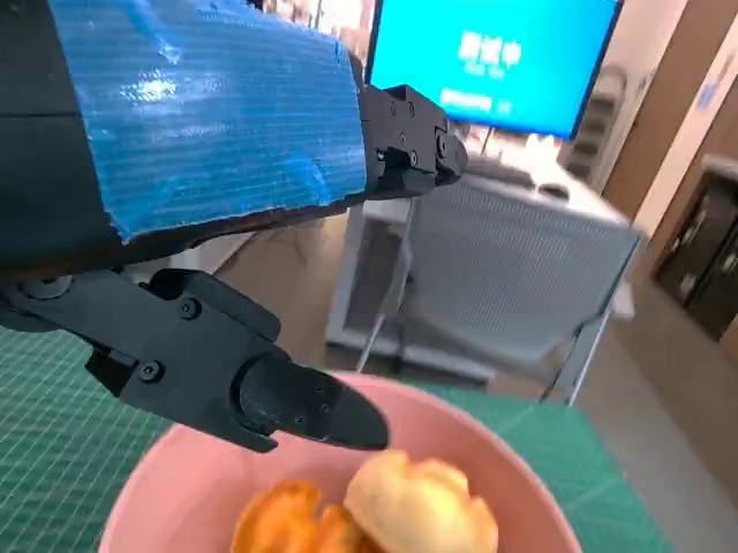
the pink bowl at (519, 462) distance from viewpoint: 24.4 cm
lens-to-pixel (542, 48) distance: 104.7 cm
the blue screen at (496, 59) camera distance: 104.6 cm
nearest pick (pixel (400, 282), pixel (462, 368)): Pixel (400, 282)
the pink bowl at (519, 462) → the blue screen at (496, 59) length: 103.2 cm
pixel (664, 110) depth from viewpoint: 332.2 cm
pixel (429, 95) to pixel (107, 432) depth separation: 75.3 cm
distance camera to pixel (712, 212): 251.8 cm
